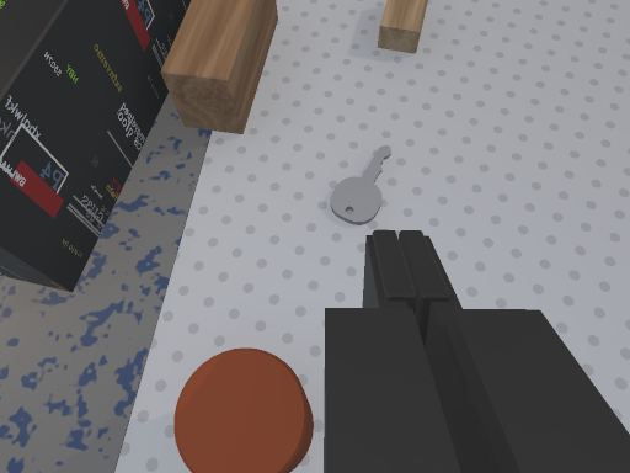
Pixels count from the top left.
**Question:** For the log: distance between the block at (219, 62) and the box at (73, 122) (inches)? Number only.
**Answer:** 2.7

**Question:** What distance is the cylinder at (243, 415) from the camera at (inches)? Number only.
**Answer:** 5.2

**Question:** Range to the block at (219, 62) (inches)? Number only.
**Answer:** 8.2

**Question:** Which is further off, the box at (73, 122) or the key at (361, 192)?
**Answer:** key

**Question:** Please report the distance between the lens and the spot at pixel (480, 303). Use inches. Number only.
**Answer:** 7.8

